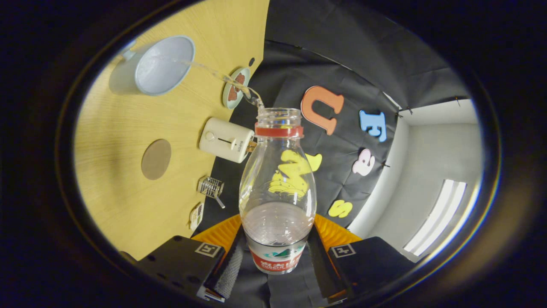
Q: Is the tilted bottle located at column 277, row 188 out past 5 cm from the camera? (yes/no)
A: yes
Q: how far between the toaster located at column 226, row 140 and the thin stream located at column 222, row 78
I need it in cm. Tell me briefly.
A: Around 23.3 cm, point to point.
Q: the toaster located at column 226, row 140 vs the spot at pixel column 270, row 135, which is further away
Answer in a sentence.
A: The toaster located at column 226, row 140, it's more distant.
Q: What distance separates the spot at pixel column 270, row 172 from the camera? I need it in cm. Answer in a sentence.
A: The spot at pixel column 270, row 172 sits about 9.0 cm away.
